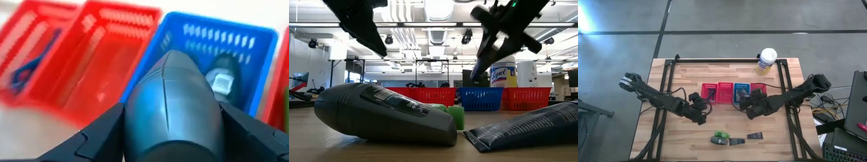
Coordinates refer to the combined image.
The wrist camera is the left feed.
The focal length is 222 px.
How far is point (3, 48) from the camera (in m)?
0.320
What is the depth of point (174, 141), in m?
0.071
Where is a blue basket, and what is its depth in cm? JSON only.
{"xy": [246, 48], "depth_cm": 22.8}
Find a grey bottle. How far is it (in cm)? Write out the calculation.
Pixel: (171, 102)
Edge pixels: (124, 125), (223, 125)
Size in the image = 223 - 124 = 99 px
Actual size ≈ 3.8 cm
Distance from the camera = focal length * actual size / size in the image = 222 * 3.8 / 99 = 8.5 cm
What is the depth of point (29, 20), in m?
0.342
